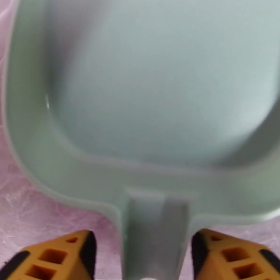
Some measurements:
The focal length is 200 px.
**Question:** How far must the end effector travel sideways and vertically to aim directly at the mint-green dustpan at (173, 86)?
A) right by 1.0 cm / down by 6.7 cm B) right by 1.0 cm / up by 6.7 cm
**Answer:** B

**Question:** Work out how far the mint-green dustpan at (173, 86) is from the camera's viewpoint.
A) 29.2 cm B) 15.5 cm C) 8.2 cm
**Answer:** C

